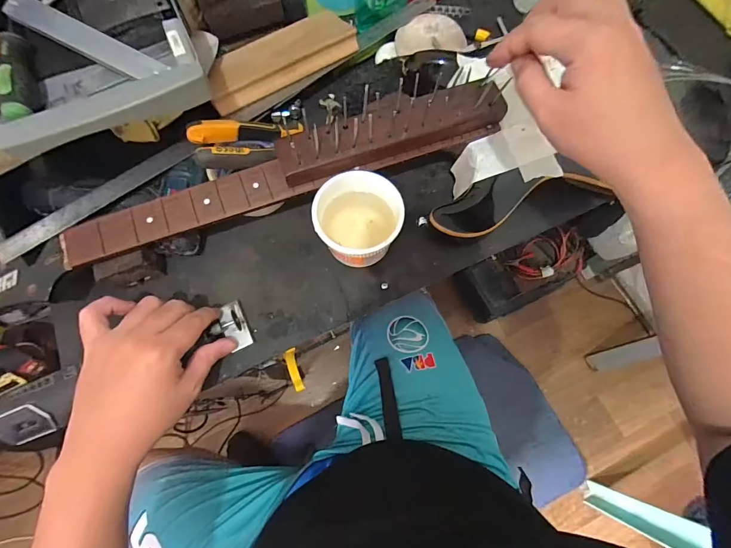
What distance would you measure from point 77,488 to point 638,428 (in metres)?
1.292

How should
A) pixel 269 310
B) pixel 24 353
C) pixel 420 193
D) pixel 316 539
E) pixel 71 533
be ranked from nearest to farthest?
1. pixel 71 533
2. pixel 316 539
3. pixel 269 310
4. pixel 420 193
5. pixel 24 353

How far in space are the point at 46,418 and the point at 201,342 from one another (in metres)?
0.154

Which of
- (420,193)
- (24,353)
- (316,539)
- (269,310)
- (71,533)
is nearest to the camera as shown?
(71,533)

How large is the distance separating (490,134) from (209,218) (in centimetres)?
32.9

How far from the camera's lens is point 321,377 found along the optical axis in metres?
1.141

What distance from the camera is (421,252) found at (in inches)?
17.43

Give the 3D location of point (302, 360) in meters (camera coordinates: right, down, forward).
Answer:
(-0.197, 0.272, 1.149)

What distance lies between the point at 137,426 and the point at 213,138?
0.292 m

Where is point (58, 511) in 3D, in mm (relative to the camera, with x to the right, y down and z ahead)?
(-237, 184, 283)

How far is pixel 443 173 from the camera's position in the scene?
0.491 meters

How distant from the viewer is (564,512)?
3.419 ft

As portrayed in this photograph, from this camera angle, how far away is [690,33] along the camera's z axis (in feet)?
1.895

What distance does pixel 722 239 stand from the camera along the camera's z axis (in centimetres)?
25.8

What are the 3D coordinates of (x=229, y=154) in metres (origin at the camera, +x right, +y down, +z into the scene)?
(-0.142, -0.126, 0.384)

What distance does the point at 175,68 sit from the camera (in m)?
0.349

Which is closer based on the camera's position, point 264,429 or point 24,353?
point 24,353

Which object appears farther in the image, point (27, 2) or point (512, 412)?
point (512, 412)

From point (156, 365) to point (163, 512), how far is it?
0.385 meters

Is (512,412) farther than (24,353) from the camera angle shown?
Yes

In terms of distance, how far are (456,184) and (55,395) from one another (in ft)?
1.592

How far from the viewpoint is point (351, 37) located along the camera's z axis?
481mm

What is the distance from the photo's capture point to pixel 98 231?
372 mm
